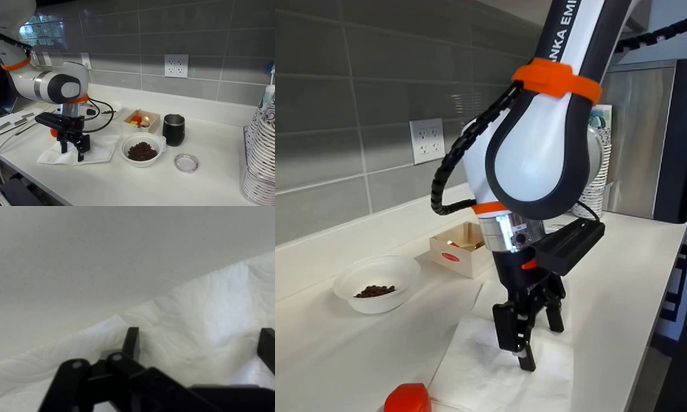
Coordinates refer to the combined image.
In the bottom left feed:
Depth reading at the spot at pixel x=146, y=380? Reply in plain English.
Answer: Seen from the camera, the spot at pixel x=146, y=380 lies at a depth of 0.090 m.
Work out how far the napkin at x=224, y=306 is from the camera's viewpoint. Reply in plain English.
Answer: The distance between the lens and the napkin at x=224, y=306 is 0.154 m.
What's the camera's distance to the spot at pixel x=20, y=350? Reply in plain English.
Answer: The estimated depth of the spot at pixel x=20, y=350 from the camera is 0.168 m.
Would the spot at pixel x=108, y=331 be more than 0.4 m from the camera in this shot? (Y/N)
Answer: N.
